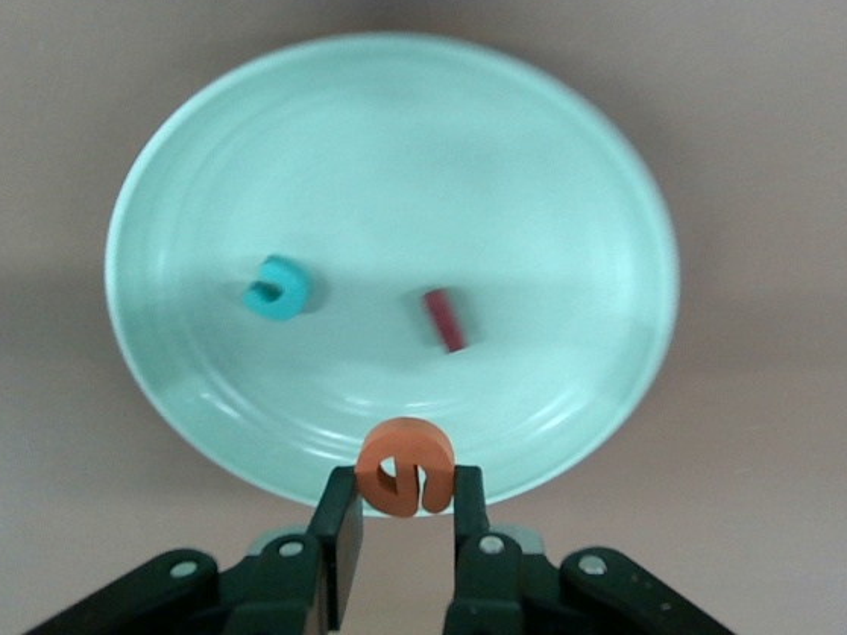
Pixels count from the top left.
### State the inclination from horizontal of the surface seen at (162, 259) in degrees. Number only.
30

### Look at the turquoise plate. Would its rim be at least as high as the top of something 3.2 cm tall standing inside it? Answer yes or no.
No

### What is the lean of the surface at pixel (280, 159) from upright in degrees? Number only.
80

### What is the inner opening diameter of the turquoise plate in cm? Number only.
18.7

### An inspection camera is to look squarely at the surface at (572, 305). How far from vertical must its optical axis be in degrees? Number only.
12

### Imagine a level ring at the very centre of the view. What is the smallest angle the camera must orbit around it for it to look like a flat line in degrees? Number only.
57

